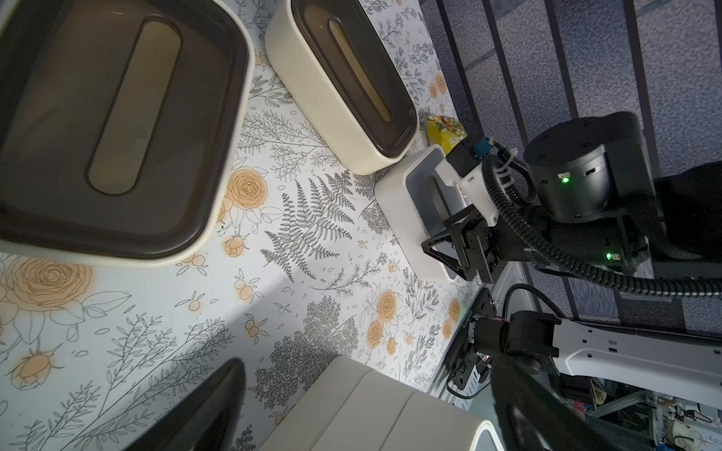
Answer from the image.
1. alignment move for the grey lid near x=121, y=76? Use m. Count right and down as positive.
[-0.152, -0.094]
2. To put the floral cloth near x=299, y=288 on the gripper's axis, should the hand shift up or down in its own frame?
down
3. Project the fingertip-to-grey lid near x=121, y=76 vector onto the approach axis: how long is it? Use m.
0.119
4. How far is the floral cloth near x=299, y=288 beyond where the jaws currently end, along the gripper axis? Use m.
0.162
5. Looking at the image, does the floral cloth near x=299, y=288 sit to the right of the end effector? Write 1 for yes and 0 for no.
0
